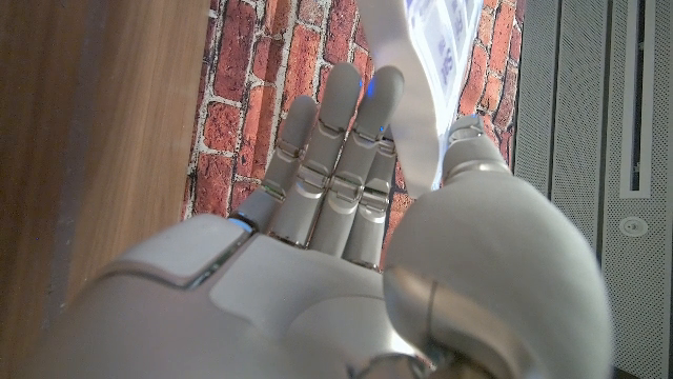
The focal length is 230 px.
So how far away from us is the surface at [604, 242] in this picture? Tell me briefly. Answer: The surface at [604, 242] is at a depth of 39.7 inches.
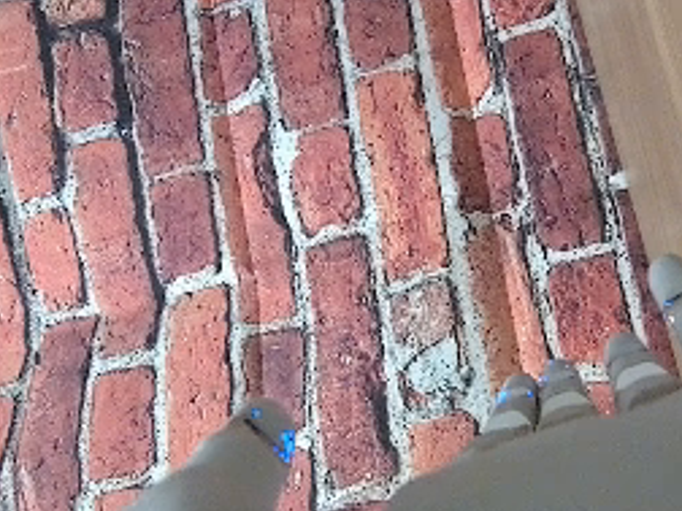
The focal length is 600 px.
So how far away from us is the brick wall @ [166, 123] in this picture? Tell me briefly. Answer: The brick wall @ [166, 123] is at a depth of 24.0 inches.
